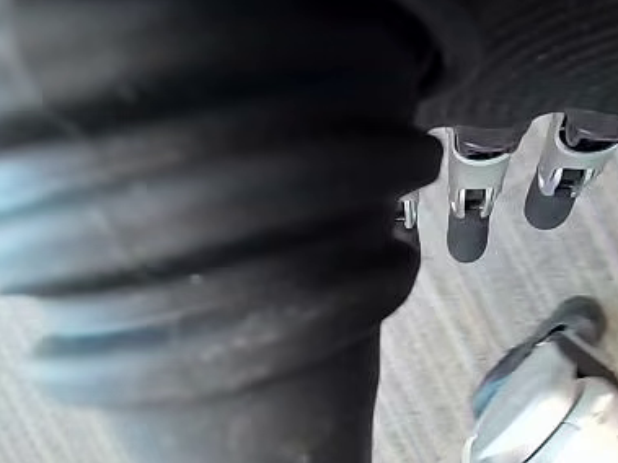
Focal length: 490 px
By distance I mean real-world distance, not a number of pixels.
Let me check the distance from the spot at pixel x=431, y=406 to the spot at pixel x=98, y=401.
0.565 meters
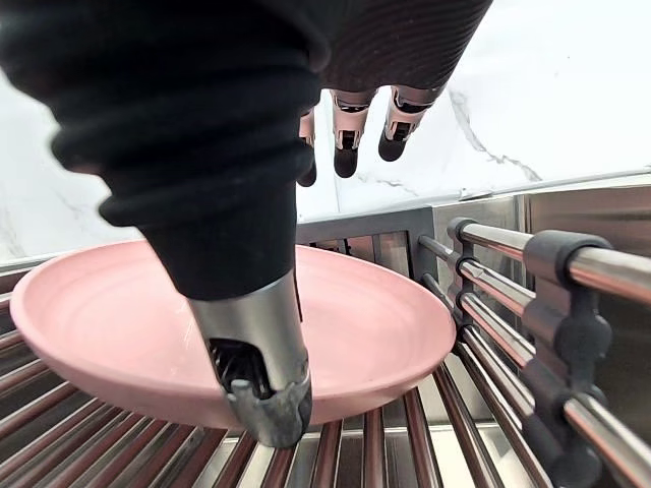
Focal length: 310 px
Let me check the distance from the spot at pixel x=447, y=95 to the spot at pixel x=151, y=411.
0.447 meters
